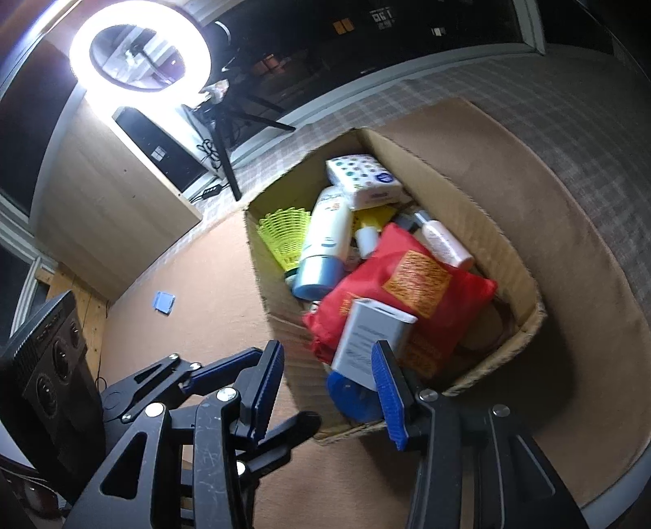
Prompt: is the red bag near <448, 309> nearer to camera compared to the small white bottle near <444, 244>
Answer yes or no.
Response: yes

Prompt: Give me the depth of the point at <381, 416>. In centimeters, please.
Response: about 15.4 cm

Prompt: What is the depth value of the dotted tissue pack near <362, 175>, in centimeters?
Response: about 23.0 cm

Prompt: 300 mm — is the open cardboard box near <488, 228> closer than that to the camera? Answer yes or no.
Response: yes

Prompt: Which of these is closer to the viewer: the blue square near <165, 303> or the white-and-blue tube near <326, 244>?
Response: the white-and-blue tube

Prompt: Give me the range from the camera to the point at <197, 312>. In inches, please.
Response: about 13.7 in

